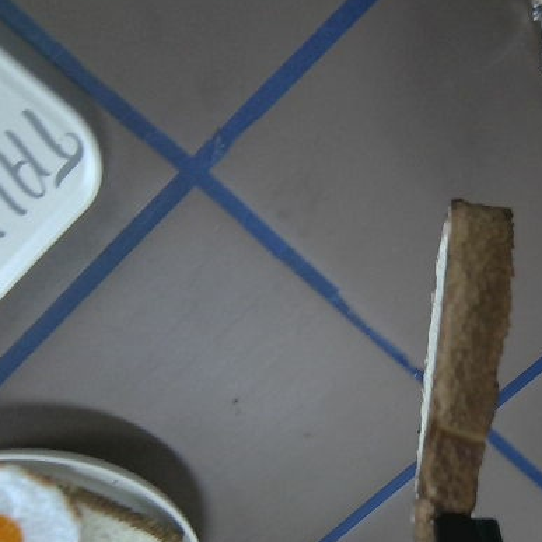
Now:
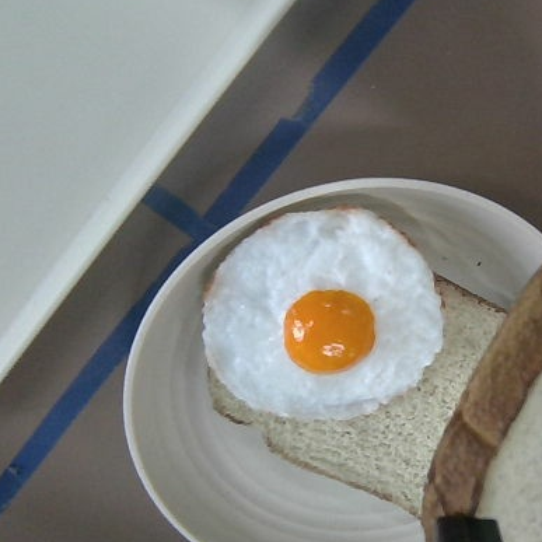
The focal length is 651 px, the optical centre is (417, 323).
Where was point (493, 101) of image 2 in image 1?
[73, 399]
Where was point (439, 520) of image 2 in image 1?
on the gripper
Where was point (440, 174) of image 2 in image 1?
[42, 438]
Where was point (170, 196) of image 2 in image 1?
out of view
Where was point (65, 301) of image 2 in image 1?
out of view
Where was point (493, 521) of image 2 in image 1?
on the gripper
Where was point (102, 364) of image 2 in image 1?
out of view
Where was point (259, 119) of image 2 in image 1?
out of view
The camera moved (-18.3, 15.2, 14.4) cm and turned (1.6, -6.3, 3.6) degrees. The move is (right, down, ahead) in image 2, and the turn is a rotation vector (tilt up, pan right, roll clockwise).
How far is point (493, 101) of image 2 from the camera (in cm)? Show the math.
In image 1: (73, 399)
Lens distortion: small
Without the rotation = (73, 399) rotated by (-1.6, 6.3, -3.6) degrees = (164, 432)
Disparity in y = 432 − 101 = 331 px
Pixels from centre = 432 − 323 = 109 px
Depth = (focal length × move down − pixels from centre × move ahead) ÷ disparity = (651 × 15.2 − 109 × 14.4) ÷ 331 = (9895.2 − 1569.6) ÷ 331 = 8325.6 ÷ 331 = 25.2 cm
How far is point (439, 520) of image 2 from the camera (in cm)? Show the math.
In image 1: it moves with the camera, so can't triangulate
Estimated depth ≈ 15.6 cm
